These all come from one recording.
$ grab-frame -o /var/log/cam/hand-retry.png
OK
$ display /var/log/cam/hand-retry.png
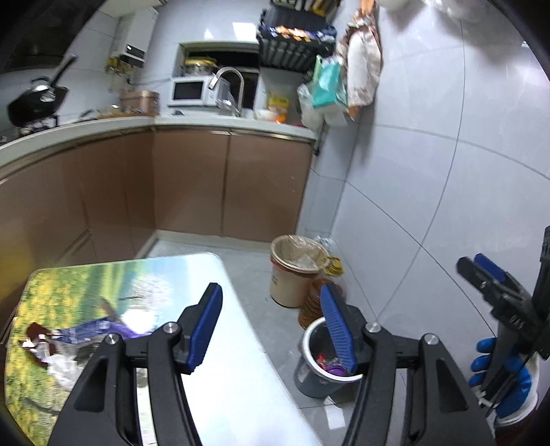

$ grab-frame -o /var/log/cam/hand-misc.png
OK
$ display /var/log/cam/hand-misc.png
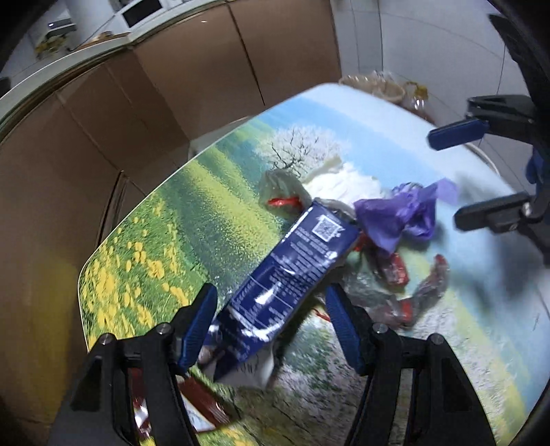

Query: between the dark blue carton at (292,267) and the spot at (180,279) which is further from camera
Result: spot at (180,279)
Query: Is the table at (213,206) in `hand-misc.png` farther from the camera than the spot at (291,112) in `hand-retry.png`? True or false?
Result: false
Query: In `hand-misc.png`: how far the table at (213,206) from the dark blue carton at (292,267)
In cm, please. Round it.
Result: 14
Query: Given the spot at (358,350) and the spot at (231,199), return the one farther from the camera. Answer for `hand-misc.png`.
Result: spot at (231,199)
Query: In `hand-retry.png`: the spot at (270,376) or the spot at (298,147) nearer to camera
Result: spot at (270,376)
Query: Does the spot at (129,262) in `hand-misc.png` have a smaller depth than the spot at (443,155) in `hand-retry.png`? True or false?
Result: true
